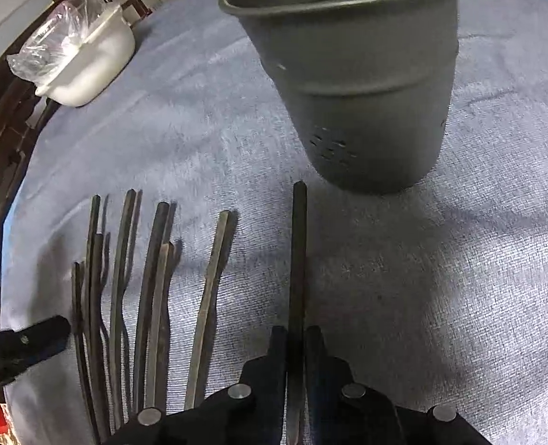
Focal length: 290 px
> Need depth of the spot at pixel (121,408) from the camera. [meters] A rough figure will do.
0.14 m.
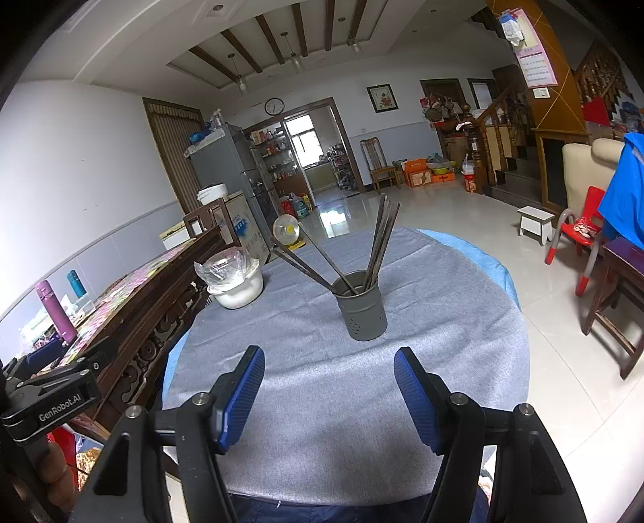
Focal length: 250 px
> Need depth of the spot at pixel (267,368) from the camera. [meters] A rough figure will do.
0.44 m.
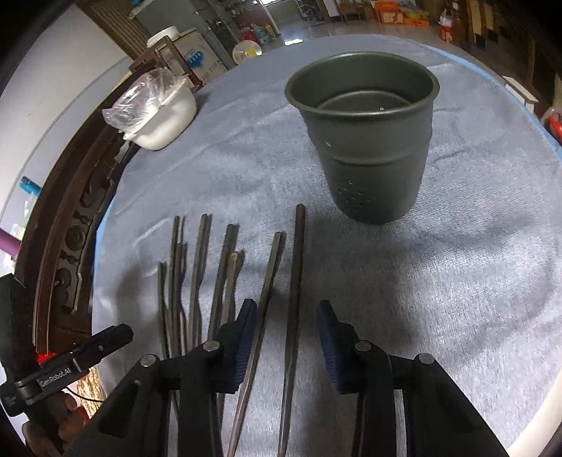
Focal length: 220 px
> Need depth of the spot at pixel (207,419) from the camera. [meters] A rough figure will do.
0.05 m.
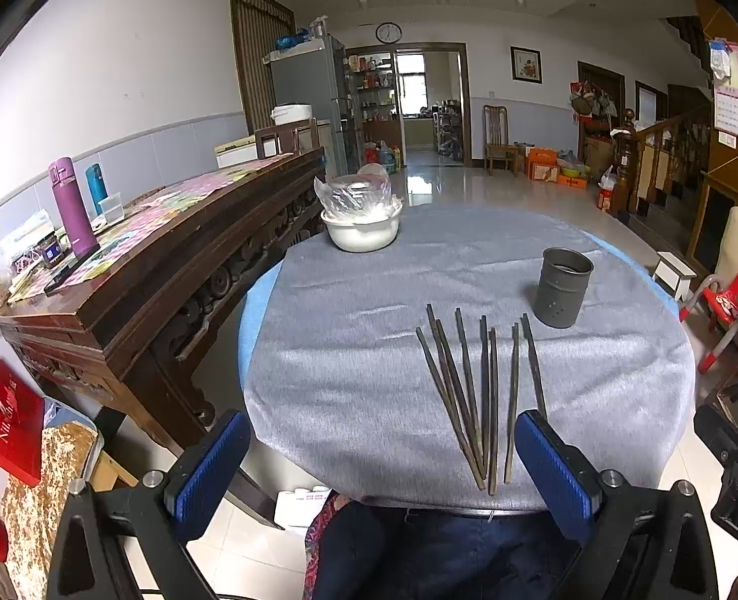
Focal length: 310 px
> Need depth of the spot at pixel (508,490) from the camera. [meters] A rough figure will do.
0.23 m.
